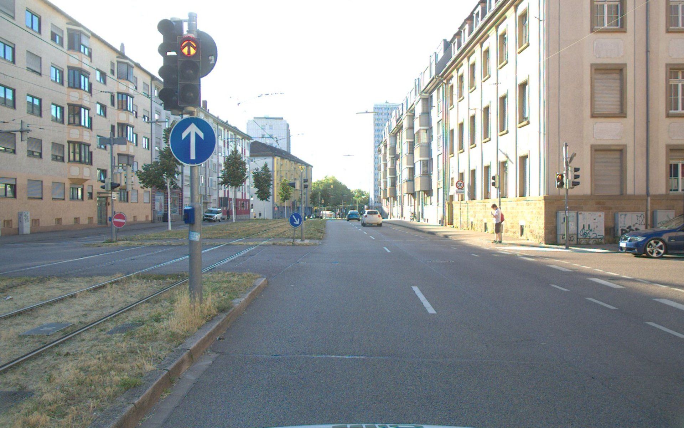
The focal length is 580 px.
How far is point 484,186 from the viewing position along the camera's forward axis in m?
35.1

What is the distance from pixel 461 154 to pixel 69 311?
35.0 metres

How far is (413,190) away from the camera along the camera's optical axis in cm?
6327

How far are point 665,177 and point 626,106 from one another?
11.3 feet

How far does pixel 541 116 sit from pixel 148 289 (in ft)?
65.7

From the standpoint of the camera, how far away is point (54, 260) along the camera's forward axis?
17.0 metres

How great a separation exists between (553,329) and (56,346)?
5933mm

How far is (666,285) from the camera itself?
1195cm

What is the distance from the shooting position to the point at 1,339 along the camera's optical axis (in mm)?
6558

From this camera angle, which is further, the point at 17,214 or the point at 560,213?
the point at 17,214

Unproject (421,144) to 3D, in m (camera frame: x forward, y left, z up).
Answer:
(53.82, -6.90, 5.86)

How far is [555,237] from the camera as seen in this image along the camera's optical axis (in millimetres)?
25164

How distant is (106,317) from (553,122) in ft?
72.1

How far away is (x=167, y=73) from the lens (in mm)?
7163

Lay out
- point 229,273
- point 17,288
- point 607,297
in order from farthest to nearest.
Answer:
point 229,273, point 17,288, point 607,297

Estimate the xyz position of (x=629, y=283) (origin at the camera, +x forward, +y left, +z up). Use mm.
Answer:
(12173, -5965, -1465)

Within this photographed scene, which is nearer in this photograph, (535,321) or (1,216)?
(535,321)

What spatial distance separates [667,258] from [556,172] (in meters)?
8.22

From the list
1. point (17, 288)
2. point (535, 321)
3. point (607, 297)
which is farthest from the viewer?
point (17, 288)

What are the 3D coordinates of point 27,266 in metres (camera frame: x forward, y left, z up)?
(15.01, 8.34, -1.40)

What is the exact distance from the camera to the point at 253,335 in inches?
278

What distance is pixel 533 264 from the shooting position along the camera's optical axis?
1606 centimetres

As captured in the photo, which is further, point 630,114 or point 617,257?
point 630,114
